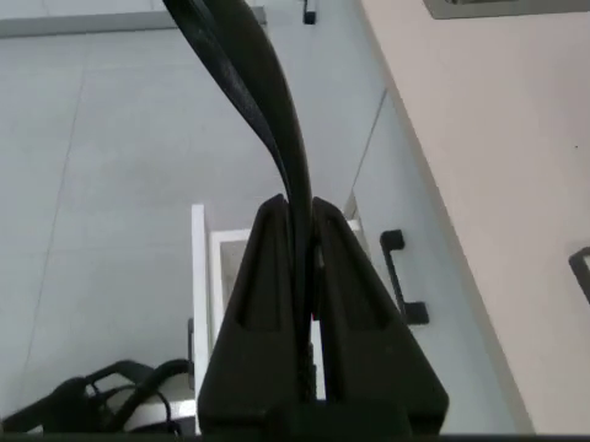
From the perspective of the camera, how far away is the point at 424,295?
15.00 inches

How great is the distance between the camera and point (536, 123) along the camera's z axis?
34.5 centimetres

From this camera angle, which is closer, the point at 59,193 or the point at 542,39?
the point at 542,39

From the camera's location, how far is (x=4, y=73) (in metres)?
1.383

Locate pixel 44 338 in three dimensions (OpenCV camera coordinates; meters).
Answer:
(-0.622, 0.292, 0.945)

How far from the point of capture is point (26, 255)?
3.434 ft

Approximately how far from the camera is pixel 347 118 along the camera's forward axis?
57.9cm

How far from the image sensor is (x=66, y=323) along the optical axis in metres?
0.965

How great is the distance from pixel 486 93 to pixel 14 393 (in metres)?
1.105

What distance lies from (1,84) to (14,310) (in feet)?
2.898

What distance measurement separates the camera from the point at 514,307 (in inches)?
10.16

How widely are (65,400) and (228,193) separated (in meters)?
0.663

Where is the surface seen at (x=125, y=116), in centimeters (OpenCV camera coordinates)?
(-56.7, -35.0, 129.3)

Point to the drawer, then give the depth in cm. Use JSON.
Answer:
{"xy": [202, 283], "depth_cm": 50.0}

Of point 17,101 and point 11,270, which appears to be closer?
point 11,270

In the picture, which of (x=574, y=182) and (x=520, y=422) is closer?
(x=520, y=422)

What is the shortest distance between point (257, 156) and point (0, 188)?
0.786 m

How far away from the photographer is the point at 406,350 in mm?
76
